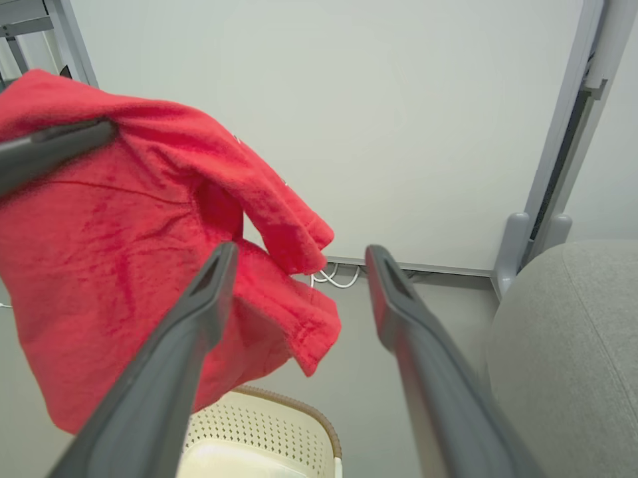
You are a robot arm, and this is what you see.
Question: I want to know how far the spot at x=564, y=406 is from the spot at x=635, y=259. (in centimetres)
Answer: approx 21.3 centimetres

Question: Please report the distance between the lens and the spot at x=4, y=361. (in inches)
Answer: That's 28.7 inches.

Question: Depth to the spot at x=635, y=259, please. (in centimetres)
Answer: Roughly 38.8 centimetres.

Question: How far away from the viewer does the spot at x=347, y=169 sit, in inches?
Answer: It's roughly 28.7 inches from the lens.

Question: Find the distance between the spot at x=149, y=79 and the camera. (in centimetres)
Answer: 70.7 centimetres, roughly.

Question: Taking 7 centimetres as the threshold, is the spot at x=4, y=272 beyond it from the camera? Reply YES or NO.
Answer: YES.

